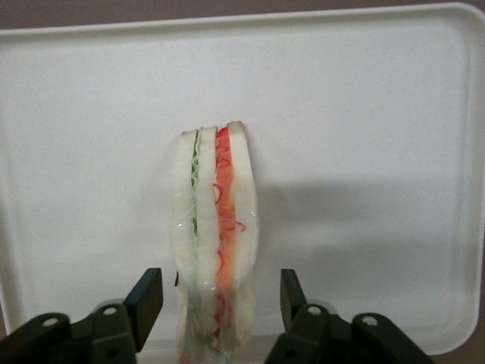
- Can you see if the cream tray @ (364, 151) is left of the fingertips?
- No.
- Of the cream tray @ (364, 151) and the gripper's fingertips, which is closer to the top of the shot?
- The cream tray @ (364, 151).
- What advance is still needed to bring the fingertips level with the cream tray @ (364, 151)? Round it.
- Approximately 3 inches.
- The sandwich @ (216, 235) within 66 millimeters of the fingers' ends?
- Yes.
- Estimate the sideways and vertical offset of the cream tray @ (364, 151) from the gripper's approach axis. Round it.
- Right 4 inches, then up 3 inches.
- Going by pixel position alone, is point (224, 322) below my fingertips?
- Yes.
